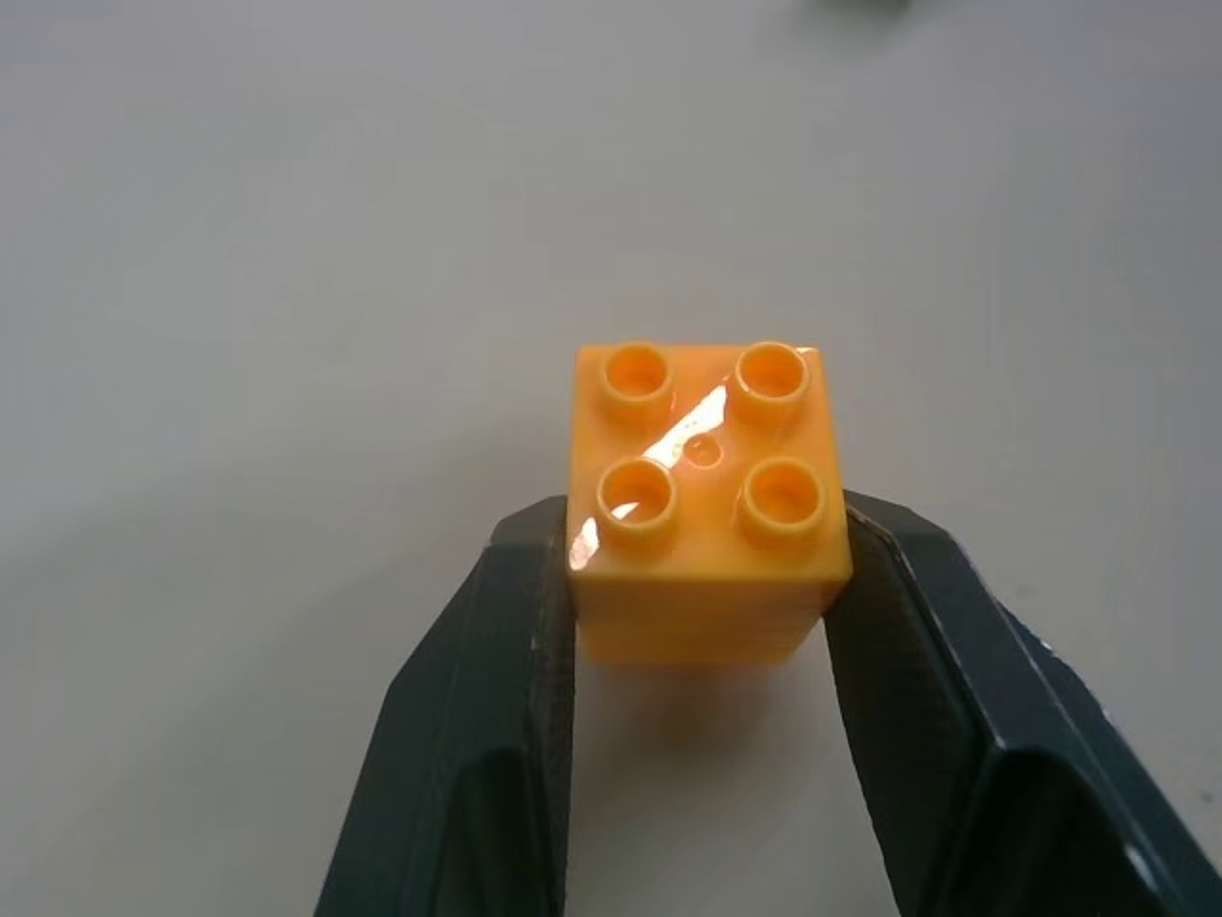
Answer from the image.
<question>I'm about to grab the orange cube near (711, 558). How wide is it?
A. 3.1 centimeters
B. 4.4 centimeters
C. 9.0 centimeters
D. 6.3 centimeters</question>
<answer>A</answer>
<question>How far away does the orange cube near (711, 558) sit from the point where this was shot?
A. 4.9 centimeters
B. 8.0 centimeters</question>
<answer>B</answer>
